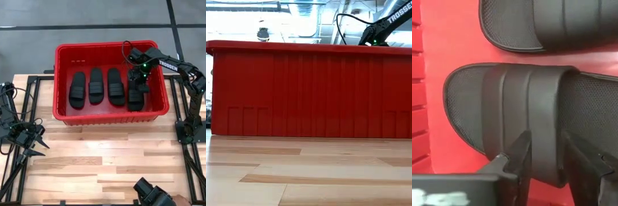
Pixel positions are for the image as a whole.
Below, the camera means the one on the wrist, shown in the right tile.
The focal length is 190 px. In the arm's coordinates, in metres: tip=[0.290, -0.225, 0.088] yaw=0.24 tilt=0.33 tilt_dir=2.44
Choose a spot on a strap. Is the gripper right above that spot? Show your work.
Strap: pixel (546, 155)
Going straight down, the gripper lands at: (551, 124)
Gap right in the image ≈ -0.004 m
Gap up in the image ≈ -0.025 m
Image right, in the arm's axes = (cos(yaw), sin(yaw)) = (cos(0.24), sin(0.24)) = (0.971, 0.238)
Image up, in the arm's axes = (-sin(yaw), cos(yaw)) = (-0.238, 0.971)
Move = gap right × image right + gap up × image up = -0.004 × (0.971, 0.238) + (-0.025) × (-0.238, 0.971) = (0.002, -0.025) m
New position = tip + move = (0.290, -0.225) + (0.002, -0.025) = (0.292, -0.250) m
Distance to move = √(0.002² + (-0.025)²) = 0.025 m
Lined up (within 0.02 m)? 0.025 ≥ 0.02, so no
